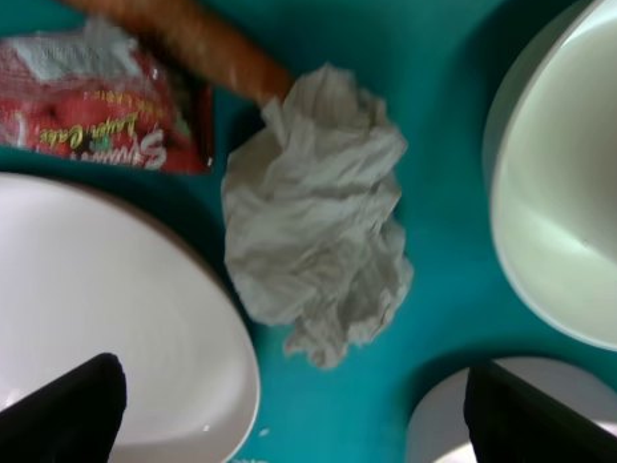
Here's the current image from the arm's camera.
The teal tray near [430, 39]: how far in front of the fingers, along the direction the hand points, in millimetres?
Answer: 86 mm.
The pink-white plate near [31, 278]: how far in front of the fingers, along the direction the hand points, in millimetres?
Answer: 95 mm.
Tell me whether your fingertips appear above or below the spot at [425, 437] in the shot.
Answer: Above.
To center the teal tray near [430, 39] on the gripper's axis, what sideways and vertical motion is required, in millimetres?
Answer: Right 45 mm, then up 65 mm.
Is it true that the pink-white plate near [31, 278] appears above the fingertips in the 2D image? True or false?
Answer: True.
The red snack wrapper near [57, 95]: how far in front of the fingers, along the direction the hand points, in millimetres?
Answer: 70 mm.
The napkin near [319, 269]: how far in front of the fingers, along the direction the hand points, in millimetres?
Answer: 57 mm.
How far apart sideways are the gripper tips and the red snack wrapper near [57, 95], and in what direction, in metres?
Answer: Left 0.075 m.
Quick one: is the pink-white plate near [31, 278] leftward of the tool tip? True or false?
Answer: True.
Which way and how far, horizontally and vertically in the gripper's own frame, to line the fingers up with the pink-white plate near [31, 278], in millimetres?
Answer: Left 121 mm, then down 37 mm.
